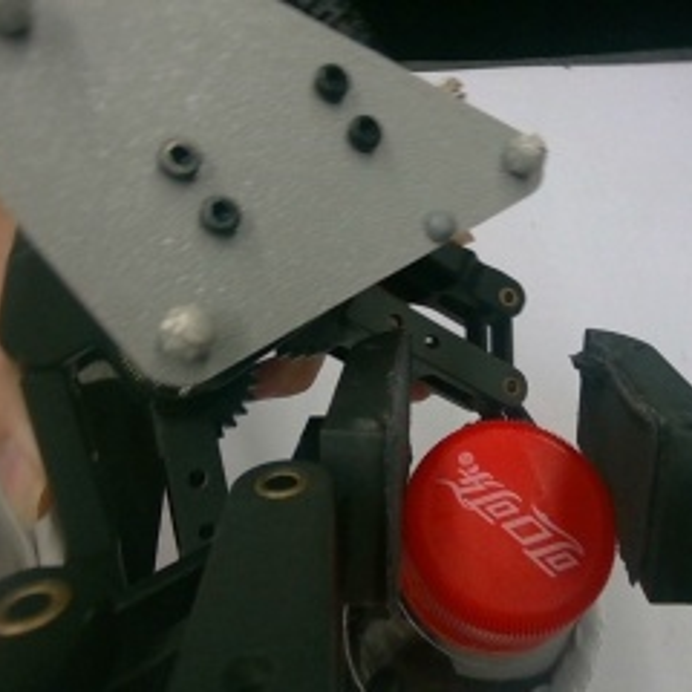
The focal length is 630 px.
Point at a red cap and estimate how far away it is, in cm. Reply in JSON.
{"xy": [506, 506], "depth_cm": 8.2}
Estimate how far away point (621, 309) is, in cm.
34.8
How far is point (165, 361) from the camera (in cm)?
5.5
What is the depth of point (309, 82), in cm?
6.3
